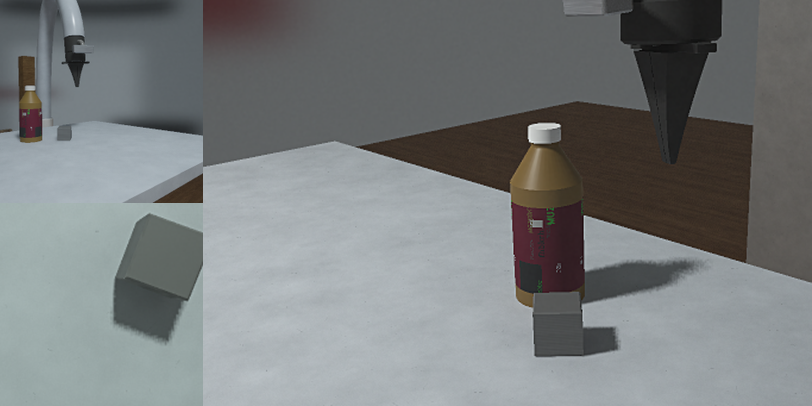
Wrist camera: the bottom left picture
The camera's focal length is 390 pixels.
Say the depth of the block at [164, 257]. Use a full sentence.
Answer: The z-distance from the camera to the block at [164, 257] is 23.7 centimeters.
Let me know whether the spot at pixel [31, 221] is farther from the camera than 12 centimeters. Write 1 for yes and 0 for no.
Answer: 1
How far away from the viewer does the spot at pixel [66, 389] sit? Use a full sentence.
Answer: Seen from the camera, the spot at pixel [66, 389] lies at a depth of 27.8 centimeters.
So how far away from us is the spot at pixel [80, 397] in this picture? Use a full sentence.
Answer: The camera is separated from the spot at pixel [80, 397] by 27.9 centimeters.
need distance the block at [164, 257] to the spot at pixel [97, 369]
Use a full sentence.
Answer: The segment joining the block at [164, 257] and the spot at pixel [97, 369] has a length of 9.4 centimeters.
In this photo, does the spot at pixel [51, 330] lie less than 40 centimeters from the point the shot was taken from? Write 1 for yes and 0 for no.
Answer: 1
